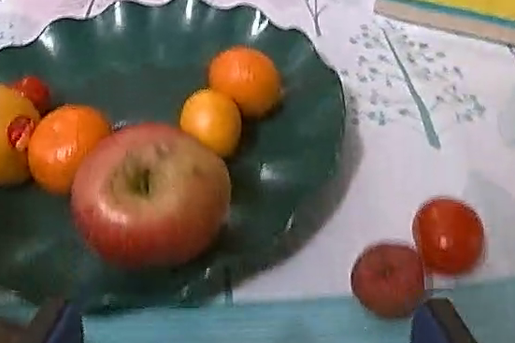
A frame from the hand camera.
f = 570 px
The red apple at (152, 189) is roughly 64 mm across.
